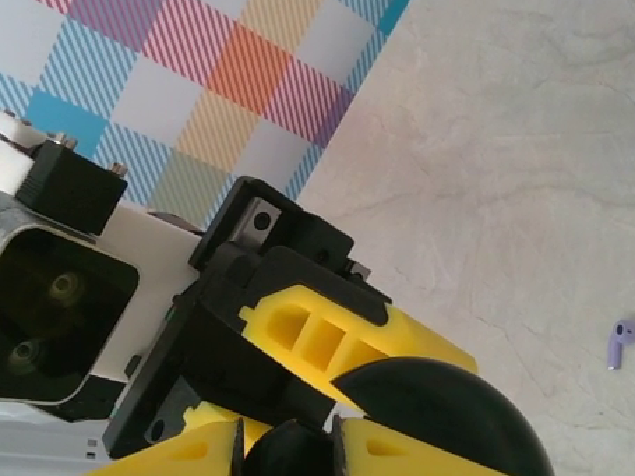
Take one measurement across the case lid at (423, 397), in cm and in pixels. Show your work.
Actual size ~ 3.4 cm
Edge pixels: (353, 369), (541, 445)
Size in pixels = sqrt((541 - 353)**2 + (445 - 369)**2) = 203 px
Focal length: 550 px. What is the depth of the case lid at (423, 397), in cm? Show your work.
Distance from the camera = focal length * actual size / size in pixels = 550 * 3.4 / 203 = 9.2 cm
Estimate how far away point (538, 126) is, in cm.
45.4
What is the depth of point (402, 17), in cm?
66.5
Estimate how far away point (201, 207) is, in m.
0.755
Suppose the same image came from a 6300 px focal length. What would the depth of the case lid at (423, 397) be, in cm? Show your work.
Distance from the camera = focal length * actual size / size in pixels = 6300 * 3.4 / 203 = 105.5 cm
